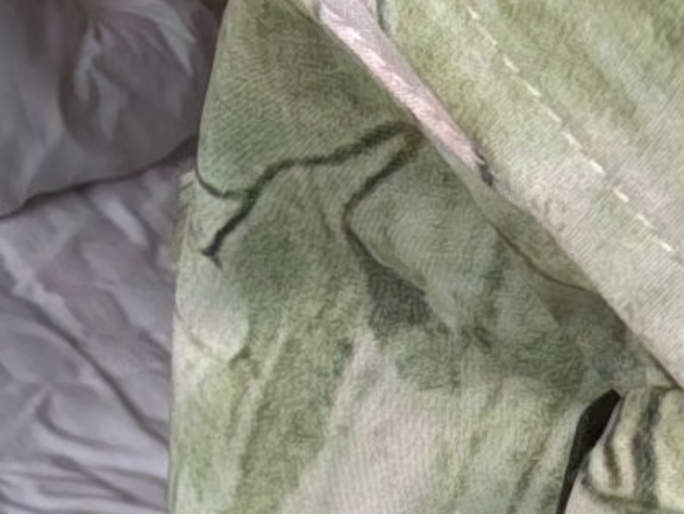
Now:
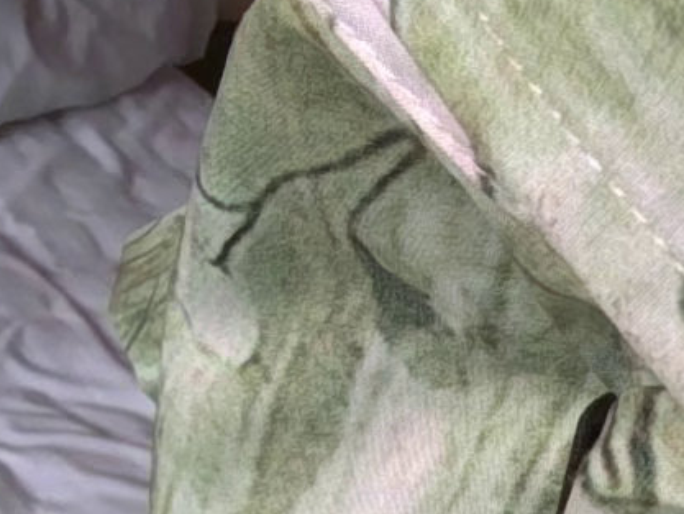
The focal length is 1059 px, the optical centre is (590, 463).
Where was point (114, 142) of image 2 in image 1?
[139, 213]
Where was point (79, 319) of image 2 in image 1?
[105, 385]
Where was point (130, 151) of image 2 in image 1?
[154, 222]
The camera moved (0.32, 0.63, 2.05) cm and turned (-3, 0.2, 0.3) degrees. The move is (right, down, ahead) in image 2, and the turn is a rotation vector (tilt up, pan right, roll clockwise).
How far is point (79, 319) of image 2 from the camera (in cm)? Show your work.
In image 1: (105, 385)
Lens distortion: small
Corrected for the turn = (105, 385) rotated by (3, -0.2, -0.3) degrees = (97, 331)
Disparity in x = 97 - 79 = 18 px
Pixels from centre = 97 - 590 = -493 px
Depth = (focal length * move right - pixels from centre * move ahead) / disparity = (1059 * 0.32 - (-493) * 2.05) / 18 = (338.88 - (-1010.65)) / 18 = 1349.53 / 18 = 75.0 cm
